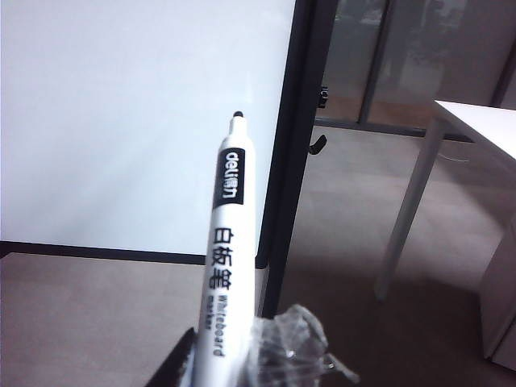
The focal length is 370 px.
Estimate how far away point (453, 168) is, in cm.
277.4
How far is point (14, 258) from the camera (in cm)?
142.2
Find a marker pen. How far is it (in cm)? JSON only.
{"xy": [226, 249], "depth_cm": 9.9}
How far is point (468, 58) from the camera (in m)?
2.930
